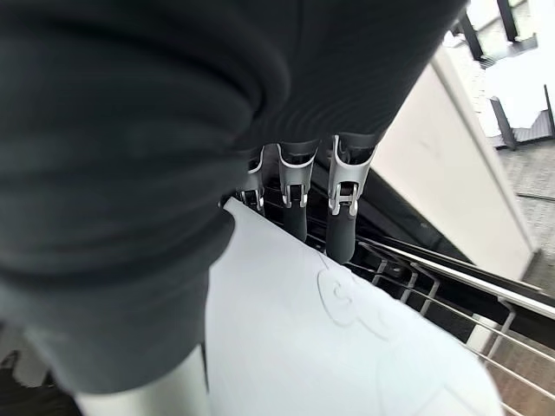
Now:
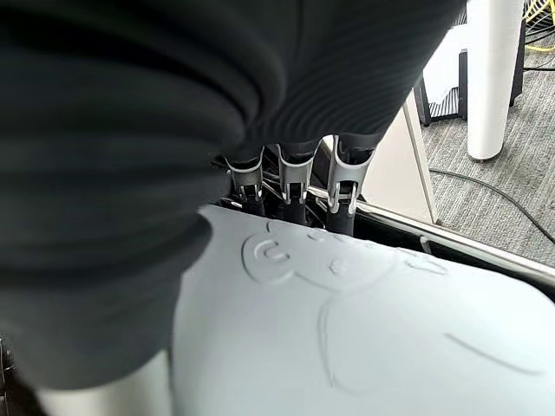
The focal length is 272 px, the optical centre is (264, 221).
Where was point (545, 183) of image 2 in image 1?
out of view
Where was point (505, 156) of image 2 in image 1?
out of view
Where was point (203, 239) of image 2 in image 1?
on the gripper
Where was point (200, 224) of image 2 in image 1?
on the gripper
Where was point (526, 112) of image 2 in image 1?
out of view
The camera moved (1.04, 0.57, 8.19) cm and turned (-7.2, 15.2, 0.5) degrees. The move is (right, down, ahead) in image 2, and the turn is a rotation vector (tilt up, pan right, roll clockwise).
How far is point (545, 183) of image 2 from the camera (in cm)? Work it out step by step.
Match in image 1: out of view, so can't triangulate
Estimated depth ≈ 81.5 cm
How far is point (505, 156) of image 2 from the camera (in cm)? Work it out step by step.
Match in image 1: out of view, so can't triangulate
Estimated depth ≈ 89.8 cm
